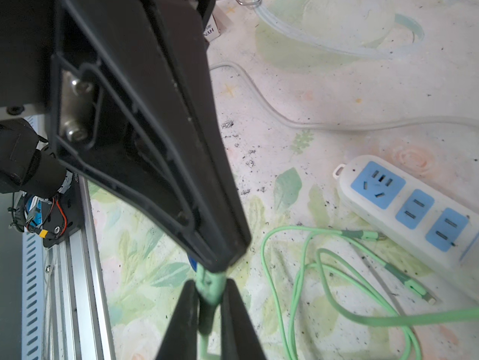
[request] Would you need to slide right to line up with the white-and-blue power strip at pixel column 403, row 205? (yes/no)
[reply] yes
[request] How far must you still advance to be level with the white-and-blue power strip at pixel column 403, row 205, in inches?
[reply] 5 in
